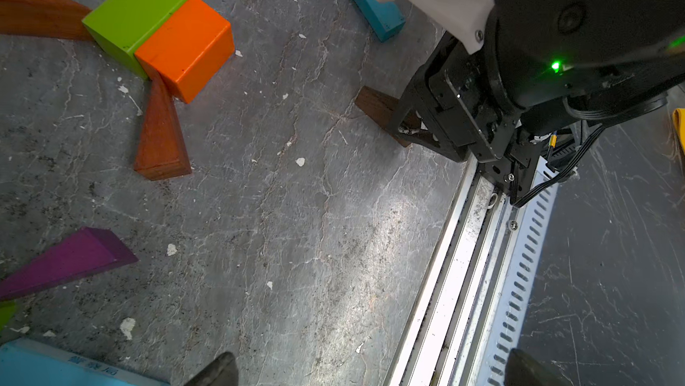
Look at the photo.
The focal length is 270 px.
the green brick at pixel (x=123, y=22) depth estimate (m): 0.173
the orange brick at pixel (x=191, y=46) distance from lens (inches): 7.3
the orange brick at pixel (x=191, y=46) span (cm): 5.9
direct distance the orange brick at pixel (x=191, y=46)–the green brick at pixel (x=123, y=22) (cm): 3.8
